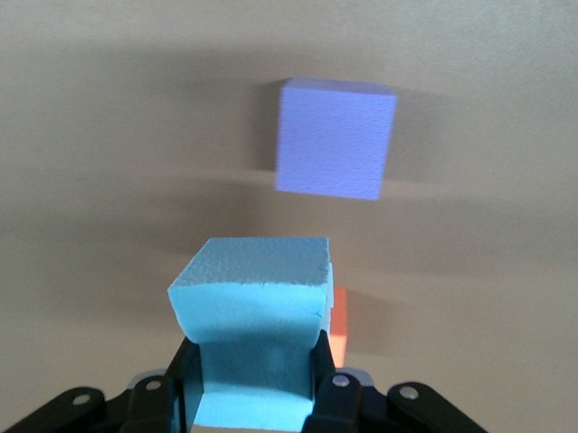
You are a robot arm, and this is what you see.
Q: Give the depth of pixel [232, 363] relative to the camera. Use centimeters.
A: 14.6 cm
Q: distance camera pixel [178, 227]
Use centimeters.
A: 32.1 cm
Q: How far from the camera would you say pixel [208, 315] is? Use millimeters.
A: 141 mm
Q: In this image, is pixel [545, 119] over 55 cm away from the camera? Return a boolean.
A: False
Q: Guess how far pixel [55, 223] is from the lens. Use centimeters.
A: 33.6 cm
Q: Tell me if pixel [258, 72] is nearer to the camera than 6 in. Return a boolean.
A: False
